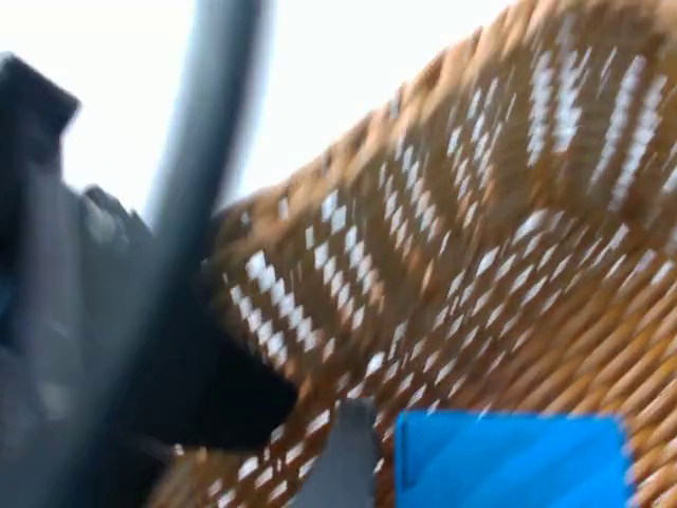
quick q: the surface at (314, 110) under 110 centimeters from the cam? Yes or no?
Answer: yes
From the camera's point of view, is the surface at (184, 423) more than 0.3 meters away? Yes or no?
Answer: no
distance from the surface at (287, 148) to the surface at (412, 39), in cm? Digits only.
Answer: 13.6
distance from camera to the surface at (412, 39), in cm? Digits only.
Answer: 49.6
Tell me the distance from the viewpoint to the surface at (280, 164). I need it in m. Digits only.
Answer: 0.448
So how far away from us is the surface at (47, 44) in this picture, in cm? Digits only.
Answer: 51.0
